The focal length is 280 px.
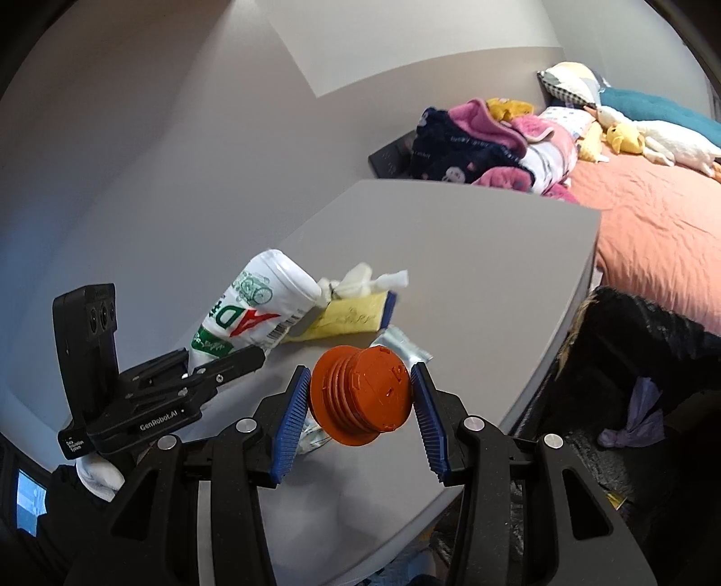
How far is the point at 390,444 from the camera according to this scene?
0.186 meters

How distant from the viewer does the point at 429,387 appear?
0.097 metres

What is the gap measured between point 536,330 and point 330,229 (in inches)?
14.61

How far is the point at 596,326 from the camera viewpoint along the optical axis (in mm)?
282

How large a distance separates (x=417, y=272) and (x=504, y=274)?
0.096m

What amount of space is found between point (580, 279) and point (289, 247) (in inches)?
18.06

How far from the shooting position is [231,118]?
0.376 metres

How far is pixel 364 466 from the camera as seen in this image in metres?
0.181

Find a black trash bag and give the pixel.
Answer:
[631,352]

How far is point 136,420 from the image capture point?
0.102 metres

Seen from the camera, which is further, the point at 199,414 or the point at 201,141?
the point at 201,141

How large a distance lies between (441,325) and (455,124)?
48.1 centimetres

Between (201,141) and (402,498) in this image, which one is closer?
(402,498)

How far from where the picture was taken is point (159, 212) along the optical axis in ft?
1.204

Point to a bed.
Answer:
[654,217]

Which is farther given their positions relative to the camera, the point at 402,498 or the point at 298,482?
the point at 298,482

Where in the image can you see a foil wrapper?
(401, 350)

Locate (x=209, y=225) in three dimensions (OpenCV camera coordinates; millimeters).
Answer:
(-278, -144, 436)

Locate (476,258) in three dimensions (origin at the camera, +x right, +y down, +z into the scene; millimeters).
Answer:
(122, -48, 273)

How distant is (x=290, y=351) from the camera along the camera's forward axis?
0.303m
